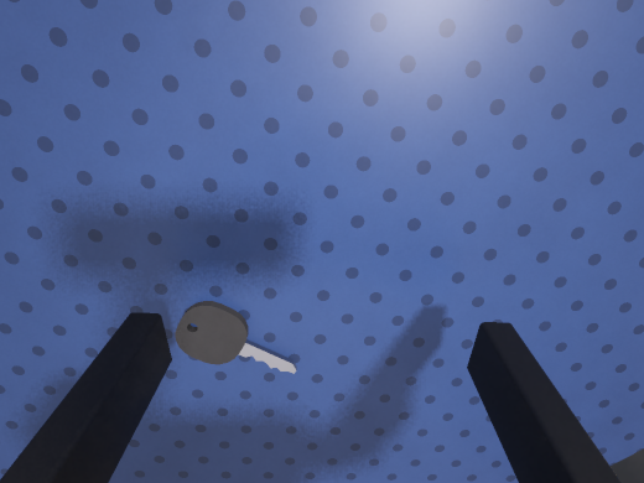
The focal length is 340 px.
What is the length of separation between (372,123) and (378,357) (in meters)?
0.093

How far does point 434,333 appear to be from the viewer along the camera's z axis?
5.50 inches

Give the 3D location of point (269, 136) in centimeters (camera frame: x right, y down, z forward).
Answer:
(-1.7, -3.4, 10.9)

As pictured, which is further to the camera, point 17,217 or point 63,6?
point 17,217

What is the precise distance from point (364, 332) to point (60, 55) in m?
0.136

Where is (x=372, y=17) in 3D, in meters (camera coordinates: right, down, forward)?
(0.015, -0.065, 0.098)

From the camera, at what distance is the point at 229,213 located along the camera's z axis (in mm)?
119

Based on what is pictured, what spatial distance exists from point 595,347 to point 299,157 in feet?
0.480

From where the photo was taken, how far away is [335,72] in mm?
103

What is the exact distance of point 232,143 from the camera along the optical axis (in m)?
0.110

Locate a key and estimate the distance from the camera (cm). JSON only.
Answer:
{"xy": [222, 337], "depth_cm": 13.4}

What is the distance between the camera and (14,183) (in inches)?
4.45

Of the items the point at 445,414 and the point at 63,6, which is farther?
the point at 445,414

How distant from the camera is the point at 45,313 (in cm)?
13.2

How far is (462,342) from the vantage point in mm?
142

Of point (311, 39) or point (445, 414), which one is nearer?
point (311, 39)

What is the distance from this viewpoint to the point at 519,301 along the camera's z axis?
13.5cm

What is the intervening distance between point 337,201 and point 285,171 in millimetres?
20
